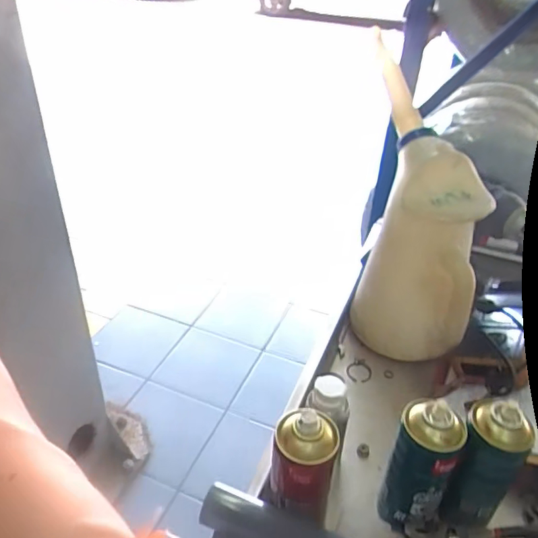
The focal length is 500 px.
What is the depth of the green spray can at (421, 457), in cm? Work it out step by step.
Edges: (441, 398), (403, 532)
Physical size ~ 14.7 cm
Size in the image = sqrt((441 - 403)**2 + (532 - 398)**2) = 139 px
Distance = focal length * physical size / size in the image = 500 * 14.7 / 139 = 52.9 cm
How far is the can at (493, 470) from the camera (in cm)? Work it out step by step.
Edges: (509, 399), (471, 527)
Physical size ~ 13.8 cm
Size in the image = sqrt((509 - 471)**2 + (527 - 399)**2) = 134 px
Distance = focal length * physical size / size in the image = 500 * 13.8 / 134 = 51.5 cm
